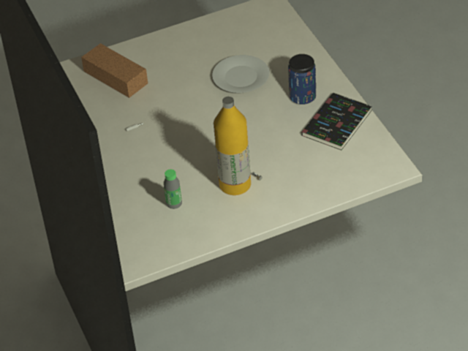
Query: How far is the book @ (336,121) from where the picture was taken in cm? Round it. Just the number.
Result: 399
Query: How distant is the book @ (336,121) from the spot at (170,205) in cm? Round it. Just the number.
Result: 55
Query: At what distance from the camera does the bottle @ (172,189) appear in cm? Round it. Just the number.
Result: 376
Query: please estimate depth for the box @ (115,70)
Measure in cm. Round it. Just the number.
Result: 413
Query: What's the depth to the spot at (11,237) in cm? Round it. Just the number.
Result: 502
